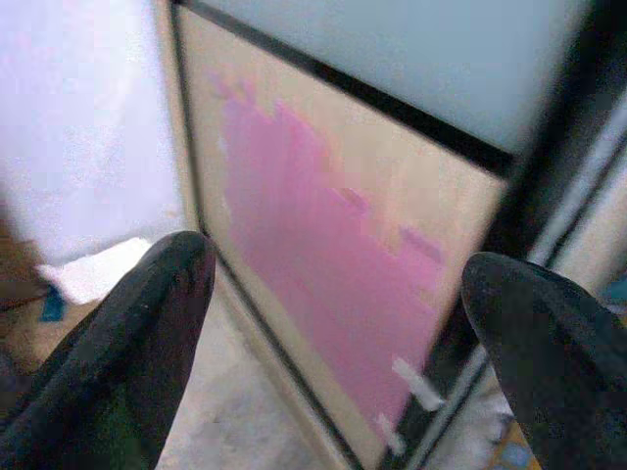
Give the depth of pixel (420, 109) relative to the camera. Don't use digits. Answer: thirty-six centimetres
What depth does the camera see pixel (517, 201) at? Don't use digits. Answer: twenty-nine centimetres
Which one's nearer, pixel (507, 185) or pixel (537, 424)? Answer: pixel (537, 424)
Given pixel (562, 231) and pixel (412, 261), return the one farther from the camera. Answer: pixel (412, 261)
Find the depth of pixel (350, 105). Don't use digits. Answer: forty-four centimetres
